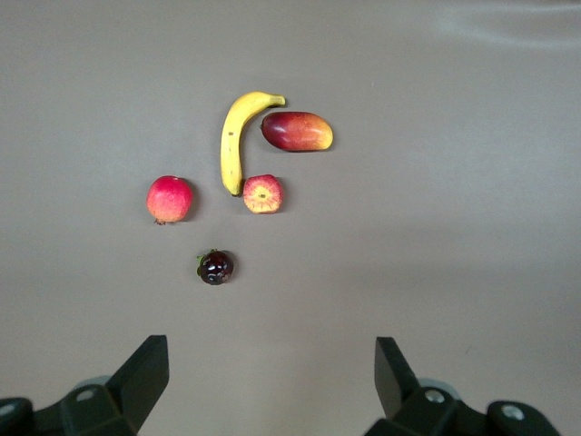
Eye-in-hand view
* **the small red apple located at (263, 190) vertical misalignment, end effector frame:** 0.077 m up
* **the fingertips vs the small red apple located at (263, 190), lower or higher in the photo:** lower
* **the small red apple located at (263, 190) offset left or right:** 0.039 m left
